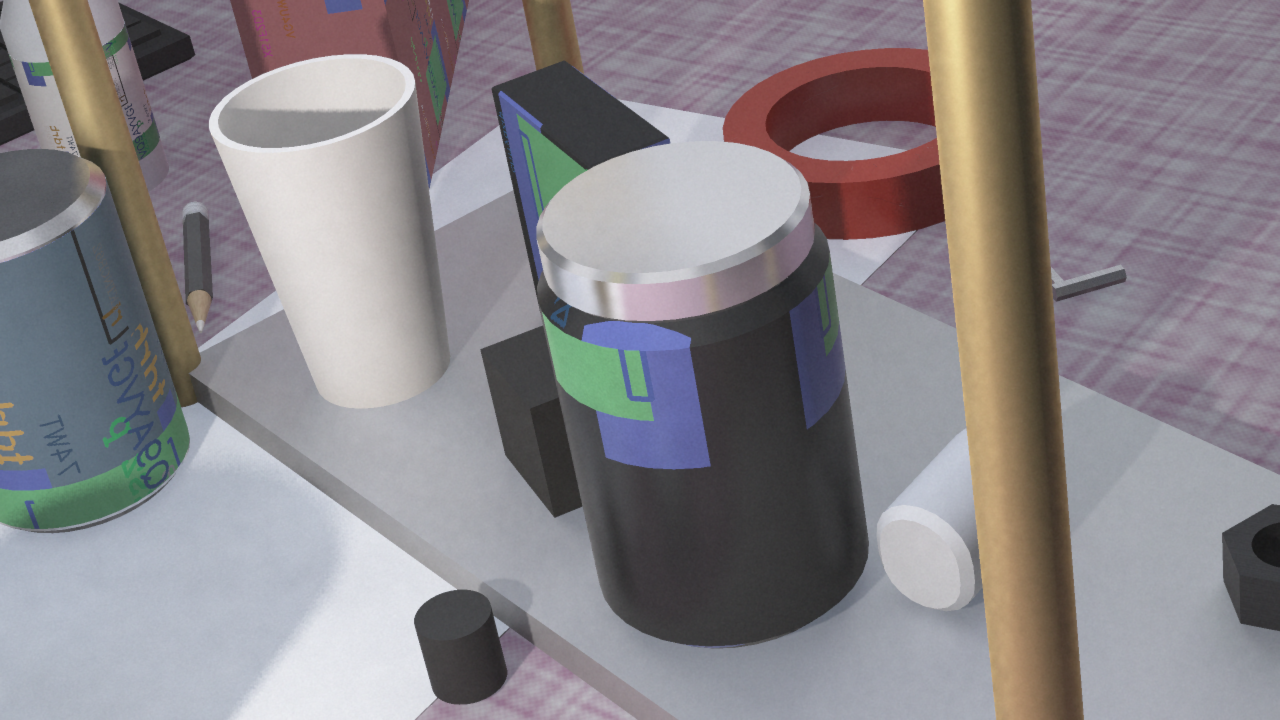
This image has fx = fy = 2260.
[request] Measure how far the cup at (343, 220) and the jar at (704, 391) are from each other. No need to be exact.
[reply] It comes to 7 inches.
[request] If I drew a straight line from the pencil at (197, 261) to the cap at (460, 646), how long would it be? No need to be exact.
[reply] Looks like 12 inches.
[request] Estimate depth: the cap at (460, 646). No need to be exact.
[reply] Close to 25 inches.
